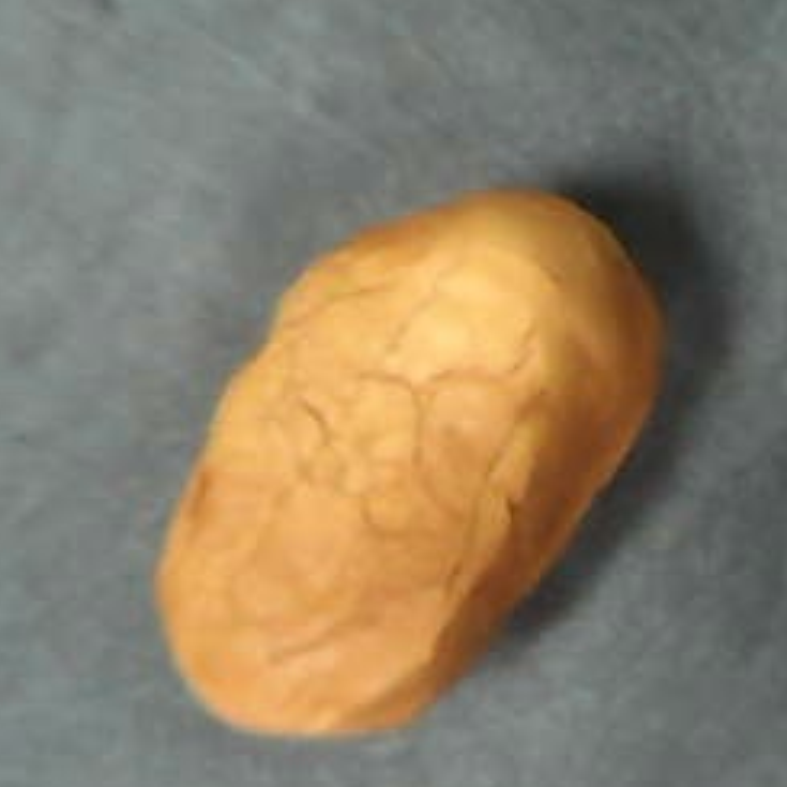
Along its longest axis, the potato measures 87 mm.
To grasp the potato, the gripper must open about 52 mm.
